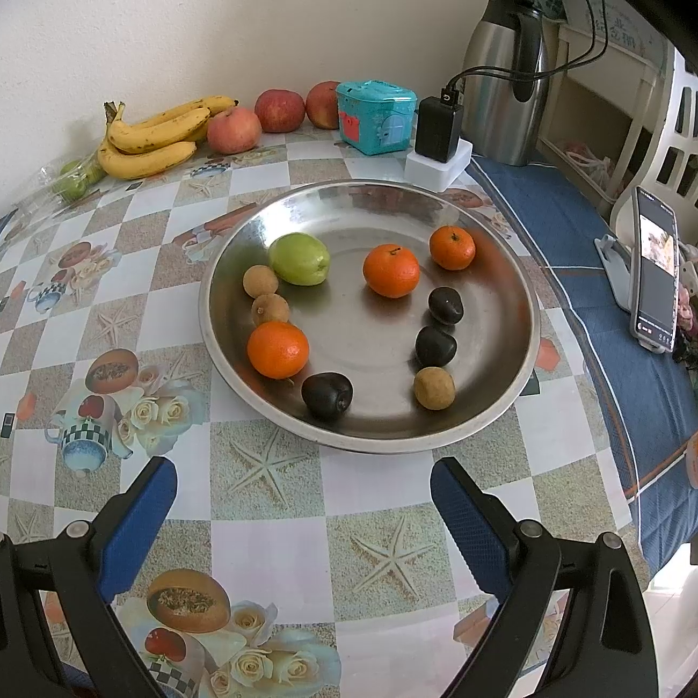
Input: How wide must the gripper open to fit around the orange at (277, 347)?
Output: 3.7 centimeters
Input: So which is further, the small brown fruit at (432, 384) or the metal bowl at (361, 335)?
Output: the metal bowl
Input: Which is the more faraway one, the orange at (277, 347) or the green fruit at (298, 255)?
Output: the green fruit
